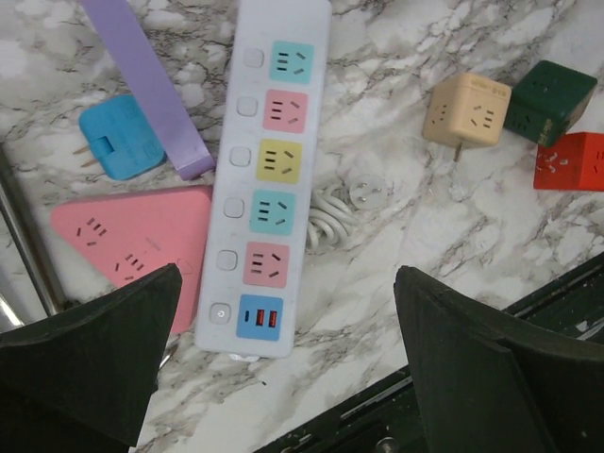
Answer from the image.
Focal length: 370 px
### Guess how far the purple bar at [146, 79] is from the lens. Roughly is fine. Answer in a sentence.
Relative to the camera, the purple bar at [146, 79] sits at a depth of 0.29 m.

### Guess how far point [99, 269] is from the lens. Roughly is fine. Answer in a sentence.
Relative to the camera, point [99, 269] sits at a depth of 0.32 m.

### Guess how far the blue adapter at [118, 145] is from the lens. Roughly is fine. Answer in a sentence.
Relative to the camera, the blue adapter at [118, 145] sits at a depth of 0.32 m.

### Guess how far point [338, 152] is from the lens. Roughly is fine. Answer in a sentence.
Relative to the camera, point [338, 152] sits at a depth of 0.38 m.

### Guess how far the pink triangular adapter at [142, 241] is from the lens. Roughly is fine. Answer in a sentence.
Relative to the camera, the pink triangular adapter at [142, 241] sits at a depth of 0.31 m.

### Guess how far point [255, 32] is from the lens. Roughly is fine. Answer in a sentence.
Relative to the camera, point [255, 32] sits at a depth of 0.30 m.

